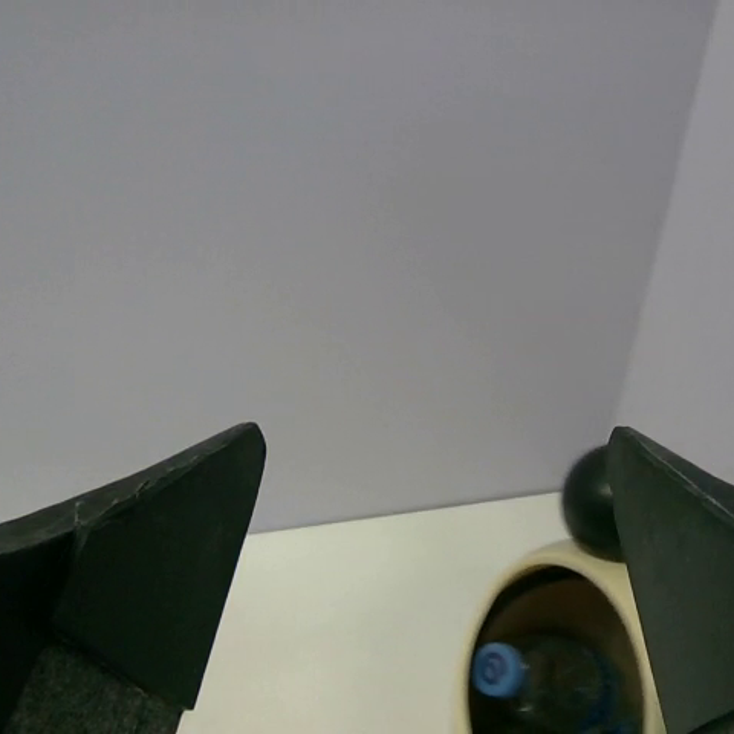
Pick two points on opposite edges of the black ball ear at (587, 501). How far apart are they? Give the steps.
Actual size ≈ 6.0 cm
Endpoints: (581, 458), (595, 556)
Size in pixels = √((595 − 581)² + (556 − 458)²) = 99 px
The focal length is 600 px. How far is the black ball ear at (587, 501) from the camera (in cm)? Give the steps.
Distance = focal length × actual size ÷ size in pixels = 600 × 6.0 ÷ 99 = 36.4 cm
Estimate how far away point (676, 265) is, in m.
0.619
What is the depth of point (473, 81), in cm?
49.1
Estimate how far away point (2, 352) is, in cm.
55.7
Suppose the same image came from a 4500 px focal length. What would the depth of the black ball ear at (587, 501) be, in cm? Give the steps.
Distance = focal length × actual size ÷ size in pixels = 4500 × 6.0 ÷ 99 = 272.7 cm
